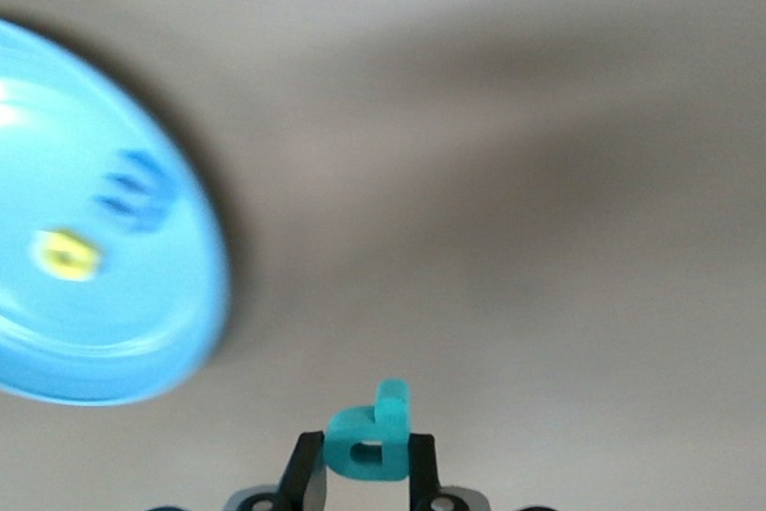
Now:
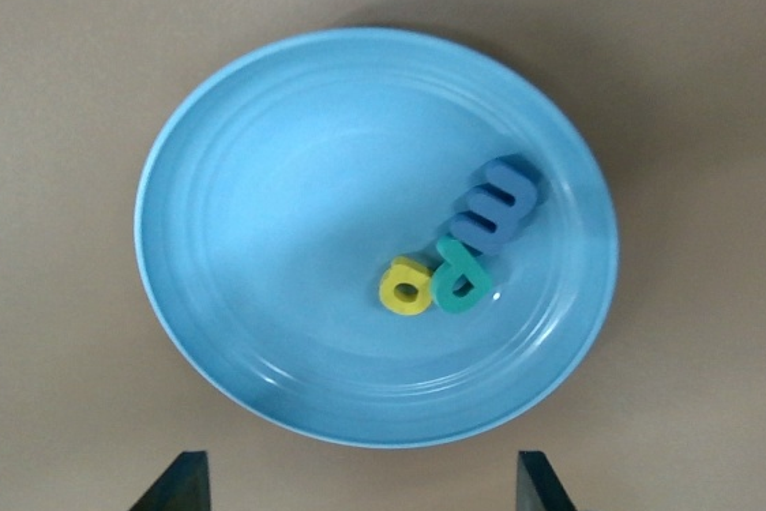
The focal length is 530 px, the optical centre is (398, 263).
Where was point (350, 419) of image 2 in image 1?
[29, 370]
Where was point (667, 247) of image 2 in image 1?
[305, 259]
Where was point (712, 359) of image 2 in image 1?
[365, 370]
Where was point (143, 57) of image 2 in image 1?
out of view
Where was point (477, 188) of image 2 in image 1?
[114, 174]
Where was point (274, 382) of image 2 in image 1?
out of view
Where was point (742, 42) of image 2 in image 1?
[337, 83]
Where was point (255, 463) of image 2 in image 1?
out of view
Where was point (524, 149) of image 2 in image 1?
[143, 145]
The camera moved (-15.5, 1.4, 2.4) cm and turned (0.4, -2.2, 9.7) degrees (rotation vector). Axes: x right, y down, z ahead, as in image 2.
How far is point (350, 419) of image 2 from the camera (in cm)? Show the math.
Match in image 1: (29, 370)
Lens distortion: small
Without the rotation = (29, 370) rotated by (-0.4, 2.2, -9.7) degrees = (81, 429)
Disparity in x = 81 - 350 = -269 px
Pixels from centre = 81 - 398 = -317 px
Depth = (focal length * move right - pixels from centre * move ahead) / disparity = (530 * (-15.5) - (-317) * 2.4) / (-269) = (-8215 - (-760.8)) / (-269) = -7454.2 / (-269) = 27.7 cm
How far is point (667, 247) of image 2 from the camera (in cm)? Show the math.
Match in image 1: (305, 259)
Lens distortion: small
Without the rotation = (305, 259) rotated by (-0.4, 2.2, -9.7) degrees = (327, 277)
Disparity in x = 327 - 667 = -340 px
Pixels from centre = 327 - 398 = -71 px
Depth = (focal length * move right - pixels from centre * move ahead) / disparity = (530 * (-15.5) - (-71) * 2.4) / (-340) = (-8215 - (-170.4)) / (-340) = -8044.6 / (-340) = 23.7 cm
